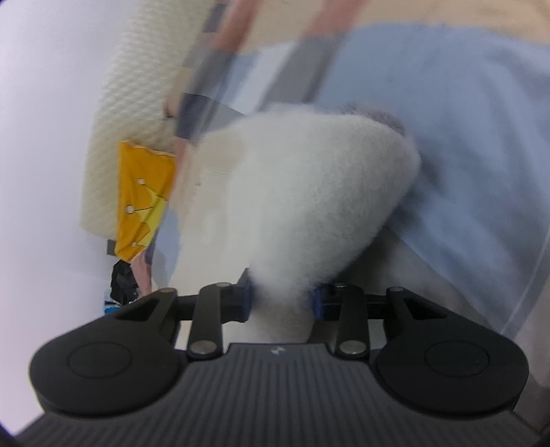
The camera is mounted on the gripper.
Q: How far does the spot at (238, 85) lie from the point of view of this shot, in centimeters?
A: 56.6
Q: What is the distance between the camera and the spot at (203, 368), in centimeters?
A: 4.9
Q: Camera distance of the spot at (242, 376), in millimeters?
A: 48
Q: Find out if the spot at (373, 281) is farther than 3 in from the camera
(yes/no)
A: Yes
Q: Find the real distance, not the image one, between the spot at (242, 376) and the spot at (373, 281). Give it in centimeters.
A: 12.0
